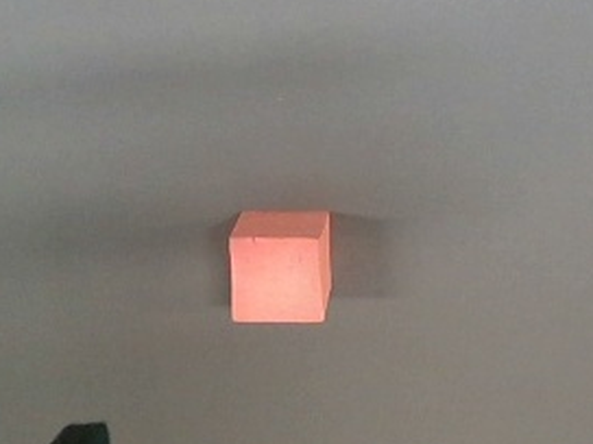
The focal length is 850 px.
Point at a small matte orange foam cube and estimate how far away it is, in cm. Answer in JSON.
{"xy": [277, 249], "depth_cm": 56.0}
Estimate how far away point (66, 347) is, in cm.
63.8
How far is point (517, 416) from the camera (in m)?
0.653
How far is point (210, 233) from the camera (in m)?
0.619
